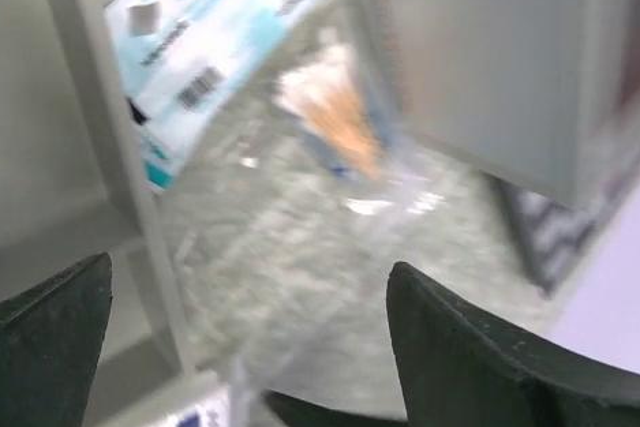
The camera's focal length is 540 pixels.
Laterally, the blue-white packet seen at column 220, row 36 lies away from the gripper tips by 1.5 cm left.
